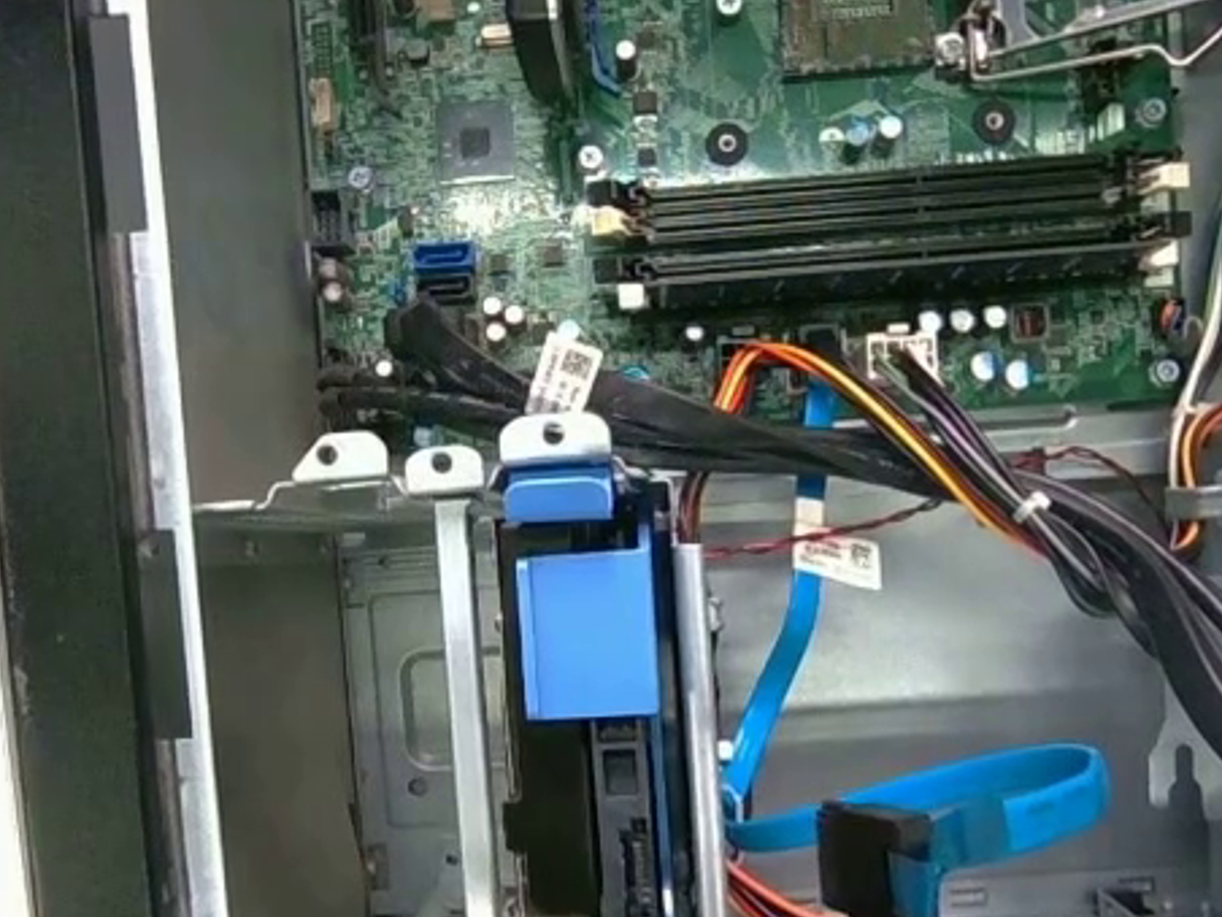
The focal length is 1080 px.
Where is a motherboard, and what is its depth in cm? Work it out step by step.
Pixel: (682, 147)
Endpoints: (312, 171), (1182, 171)
Apparent size = 1182 - 312 = 870 px
Real size ~ 23.9 cm
Distance from the camera = focal length * real size / apparent size = 1080 * 23.9 / 870 = 29.7 cm
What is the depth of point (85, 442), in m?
0.155
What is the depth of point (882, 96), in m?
0.301
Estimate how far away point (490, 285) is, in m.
0.307
